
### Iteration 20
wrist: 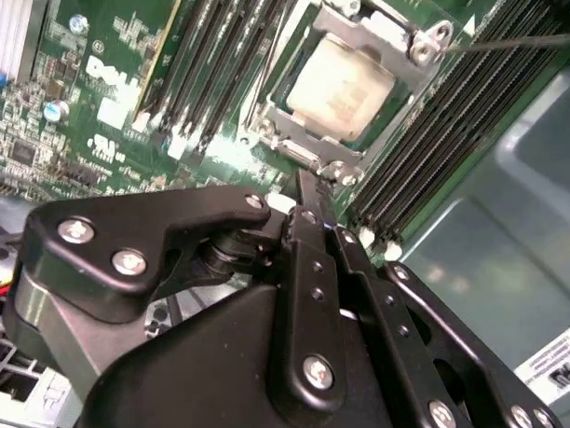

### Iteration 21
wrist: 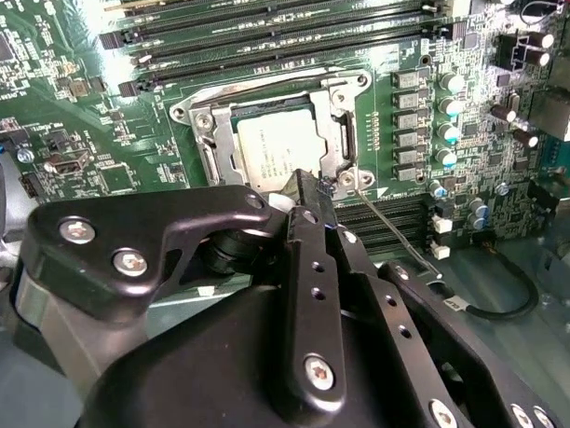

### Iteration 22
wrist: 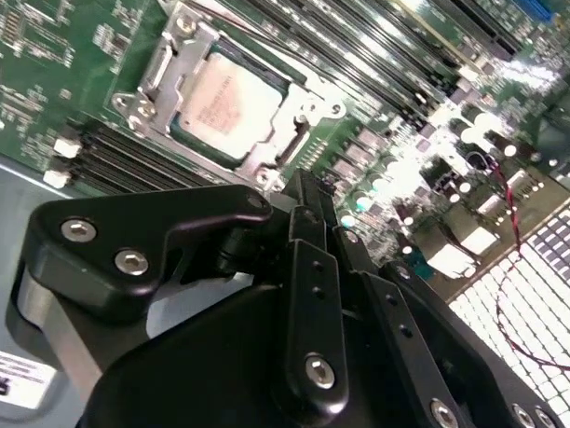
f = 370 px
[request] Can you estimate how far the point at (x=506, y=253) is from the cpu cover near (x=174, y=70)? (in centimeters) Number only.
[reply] 19.6
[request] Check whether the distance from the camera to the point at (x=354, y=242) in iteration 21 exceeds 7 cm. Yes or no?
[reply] yes
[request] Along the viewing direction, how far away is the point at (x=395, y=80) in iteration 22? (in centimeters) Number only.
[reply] 18.1
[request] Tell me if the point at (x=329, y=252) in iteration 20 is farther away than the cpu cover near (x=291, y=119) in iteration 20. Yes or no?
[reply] no
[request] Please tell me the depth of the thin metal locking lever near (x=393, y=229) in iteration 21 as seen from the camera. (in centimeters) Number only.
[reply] 23.0
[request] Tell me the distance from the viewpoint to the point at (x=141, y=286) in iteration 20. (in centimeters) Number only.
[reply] 6.7
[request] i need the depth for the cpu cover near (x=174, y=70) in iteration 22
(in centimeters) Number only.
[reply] 17.2
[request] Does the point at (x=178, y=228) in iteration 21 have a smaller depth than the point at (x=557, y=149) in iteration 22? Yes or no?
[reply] yes
